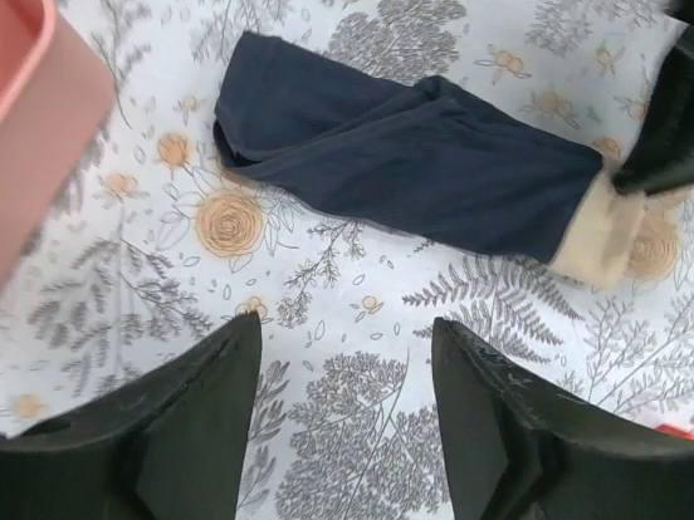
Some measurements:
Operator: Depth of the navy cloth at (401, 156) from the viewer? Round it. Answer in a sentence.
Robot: Seen from the camera, the navy cloth at (401, 156) lies at a depth of 12 inches.
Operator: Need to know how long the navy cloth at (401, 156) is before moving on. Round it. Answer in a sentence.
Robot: In the real world, the longest dimension of the navy cloth at (401, 156) is about 8 inches.
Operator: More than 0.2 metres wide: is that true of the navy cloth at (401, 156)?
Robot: no
